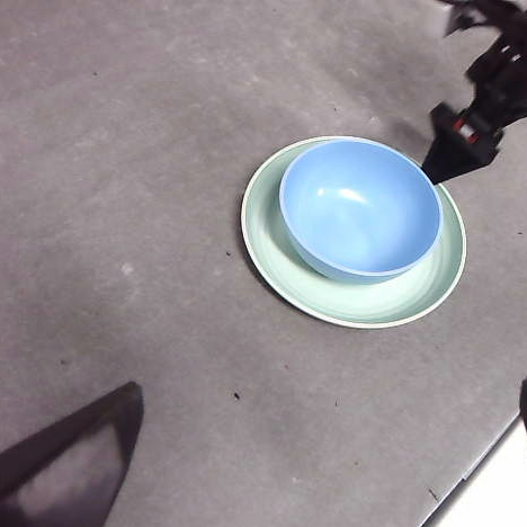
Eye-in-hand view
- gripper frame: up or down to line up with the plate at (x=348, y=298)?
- down
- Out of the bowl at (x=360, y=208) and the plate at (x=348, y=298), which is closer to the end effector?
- the plate
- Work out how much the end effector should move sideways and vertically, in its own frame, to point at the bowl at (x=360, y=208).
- 2.4 cm right / 4.1 cm down
